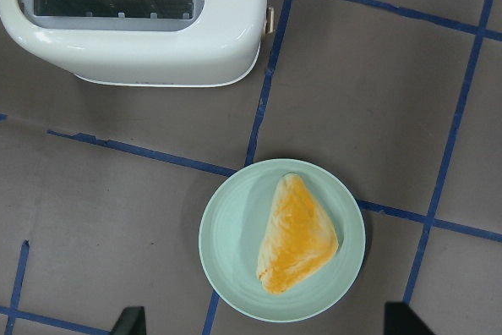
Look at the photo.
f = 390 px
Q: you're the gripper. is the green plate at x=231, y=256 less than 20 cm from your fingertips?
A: no
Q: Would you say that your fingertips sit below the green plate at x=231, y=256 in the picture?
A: yes
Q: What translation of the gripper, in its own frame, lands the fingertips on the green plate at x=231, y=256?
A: left by 1.5 cm, down by 7.9 cm, forward by 32.1 cm
